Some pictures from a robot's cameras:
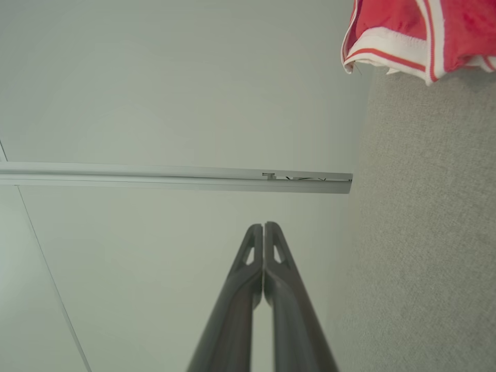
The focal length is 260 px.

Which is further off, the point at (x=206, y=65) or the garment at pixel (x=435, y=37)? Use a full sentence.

Of the two, the point at (x=206, y=65) and the garment at pixel (x=435, y=37), the farther is the point at (x=206, y=65).

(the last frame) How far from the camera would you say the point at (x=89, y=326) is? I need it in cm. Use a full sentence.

The range from the camera to the point at (x=89, y=326) is 100.6 centimetres.

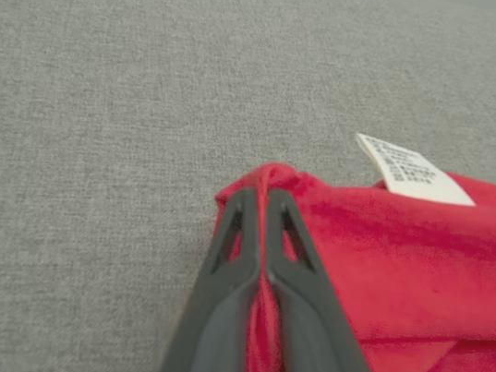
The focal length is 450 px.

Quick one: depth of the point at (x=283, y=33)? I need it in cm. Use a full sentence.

Seen from the camera, the point at (x=283, y=33) lies at a depth of 24.0 centimetres.

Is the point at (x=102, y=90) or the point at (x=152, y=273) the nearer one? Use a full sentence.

For the point at (x=102, y=90) versus the point at (x=152, y=273), closer to the camera is the point at (x=152, y=273).

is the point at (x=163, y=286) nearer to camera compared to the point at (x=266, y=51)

yes

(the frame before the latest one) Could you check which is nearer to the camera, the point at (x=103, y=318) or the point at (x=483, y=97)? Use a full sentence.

For the point at (x=103, y=318) versus the point at (x=483, y=97), closer to the camera is the point at (x=483, y=97).

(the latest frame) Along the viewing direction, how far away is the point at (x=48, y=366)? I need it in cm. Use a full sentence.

Seen from the camera, the point at (x=48, y=366) lies at a depth of 12.0 centimetres.

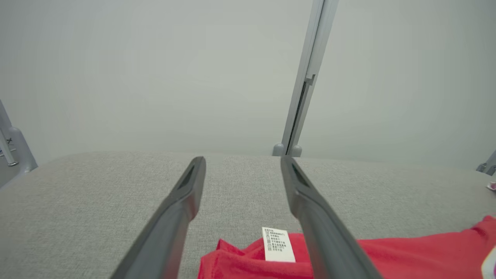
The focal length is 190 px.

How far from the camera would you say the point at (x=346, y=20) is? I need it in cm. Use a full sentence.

The point at (x=346, y=20) sits 55.7 centimetres from the camera.

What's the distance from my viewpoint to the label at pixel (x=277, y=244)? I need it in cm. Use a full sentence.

Relative to the camera, the label at pixel (x=277, y=244) sits at a depth of 17.0 centimetres.

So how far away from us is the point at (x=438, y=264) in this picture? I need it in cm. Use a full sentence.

The point at (x=438, y=264) sits 18.7 centimetres from the camera.

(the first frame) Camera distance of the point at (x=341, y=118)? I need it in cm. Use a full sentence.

The estimated depth of the point at (x=341, y=118) from the camera is 68.1 centimetres.

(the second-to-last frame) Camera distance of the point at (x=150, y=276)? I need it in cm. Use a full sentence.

Looking through the camera, the point at (x=150, y=276) is about 13.9 centimetres away.

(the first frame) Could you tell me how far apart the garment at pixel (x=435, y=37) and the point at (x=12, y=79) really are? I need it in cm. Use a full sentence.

The estimated distance from the point at (x=12, y=79) to the garment at pixel (x=435, y=37) is 95.8 centimetres.

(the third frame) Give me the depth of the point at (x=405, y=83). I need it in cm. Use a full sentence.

The photo places the point at (x=405, y=83) at a depth of 66.0 centimetres.

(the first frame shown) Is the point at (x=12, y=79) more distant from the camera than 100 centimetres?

no

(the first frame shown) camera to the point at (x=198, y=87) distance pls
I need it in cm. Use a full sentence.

The z-distance from the camera to the point at (x=198, y=87) is 68.0 centimetres.

